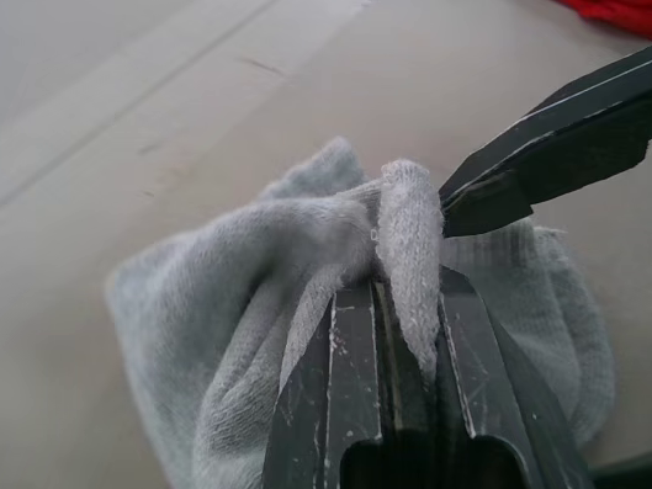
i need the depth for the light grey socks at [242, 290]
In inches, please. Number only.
4

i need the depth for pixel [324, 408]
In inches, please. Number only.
2

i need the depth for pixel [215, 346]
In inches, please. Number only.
4

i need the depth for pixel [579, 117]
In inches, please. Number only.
4

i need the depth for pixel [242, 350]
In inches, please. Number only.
4

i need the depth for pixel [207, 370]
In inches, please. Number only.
4

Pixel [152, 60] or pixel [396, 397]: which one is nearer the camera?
pixel [396, 397]

